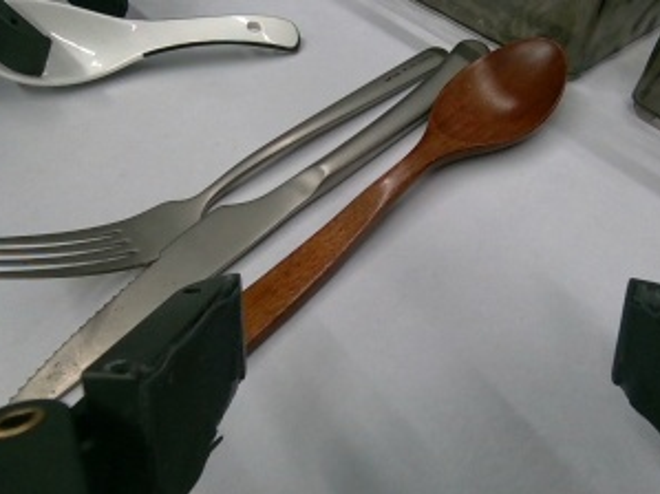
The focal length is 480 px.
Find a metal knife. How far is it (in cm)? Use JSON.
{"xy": [237, 226], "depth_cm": 15.8}
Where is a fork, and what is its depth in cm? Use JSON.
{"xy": [113, 248], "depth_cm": 15.3}
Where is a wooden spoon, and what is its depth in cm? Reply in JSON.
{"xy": [499, 98], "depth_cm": 17.7}
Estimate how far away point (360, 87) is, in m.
0.202
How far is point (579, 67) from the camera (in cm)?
20.2
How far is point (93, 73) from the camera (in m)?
0.210
